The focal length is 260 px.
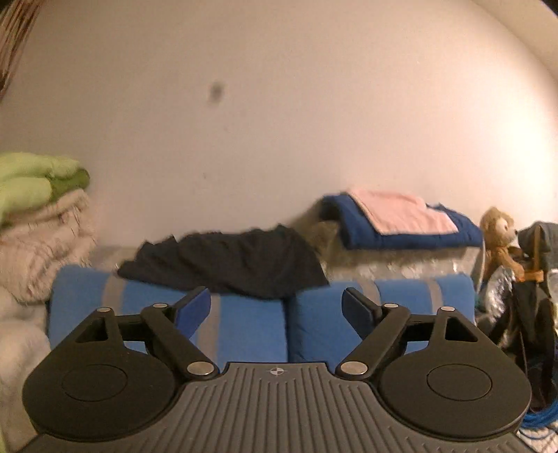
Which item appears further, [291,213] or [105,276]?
[291,213]

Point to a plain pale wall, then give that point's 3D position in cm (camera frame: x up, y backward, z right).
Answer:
(279, 121), at (33.9, -74.5, 0.9)

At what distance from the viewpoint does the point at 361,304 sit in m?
0.11

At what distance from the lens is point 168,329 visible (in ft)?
0.25

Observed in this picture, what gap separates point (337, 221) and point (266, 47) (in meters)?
0.60

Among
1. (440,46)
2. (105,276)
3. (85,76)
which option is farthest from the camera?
(440,46)

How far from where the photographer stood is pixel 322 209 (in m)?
0.74

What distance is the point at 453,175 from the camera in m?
0.84

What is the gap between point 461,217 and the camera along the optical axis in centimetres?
68.1

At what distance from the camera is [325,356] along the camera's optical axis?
523 mm

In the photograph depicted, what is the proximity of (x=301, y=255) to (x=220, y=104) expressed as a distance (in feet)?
1.70

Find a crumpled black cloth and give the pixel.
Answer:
(226, 263)

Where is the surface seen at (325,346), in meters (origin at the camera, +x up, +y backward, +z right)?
(-0.253, -0.526, 0.108)

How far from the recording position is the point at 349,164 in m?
0.79

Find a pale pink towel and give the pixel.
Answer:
[404,210]

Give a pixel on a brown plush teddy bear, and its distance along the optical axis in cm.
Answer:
(498, 233), 75.9 cm

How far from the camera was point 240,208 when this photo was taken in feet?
2.57

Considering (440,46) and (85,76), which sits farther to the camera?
(440,46)

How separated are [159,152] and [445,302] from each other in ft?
3.13

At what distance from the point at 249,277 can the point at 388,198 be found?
464 millimetres

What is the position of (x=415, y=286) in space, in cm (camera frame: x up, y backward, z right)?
(-14.0, -58.9, 35.8)

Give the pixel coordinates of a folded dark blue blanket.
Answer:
(401, 242)
